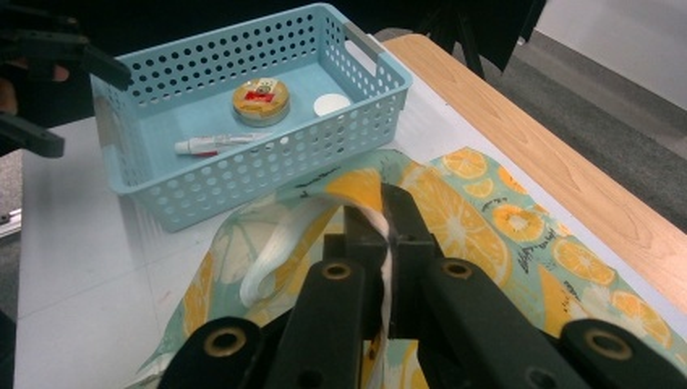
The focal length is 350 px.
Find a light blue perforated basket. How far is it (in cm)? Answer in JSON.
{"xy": [289, 46], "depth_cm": 48.0}
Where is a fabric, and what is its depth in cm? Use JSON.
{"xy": [540, 253], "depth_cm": 31.1}
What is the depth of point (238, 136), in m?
0.403
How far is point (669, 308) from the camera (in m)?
0.294
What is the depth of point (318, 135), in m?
0.342
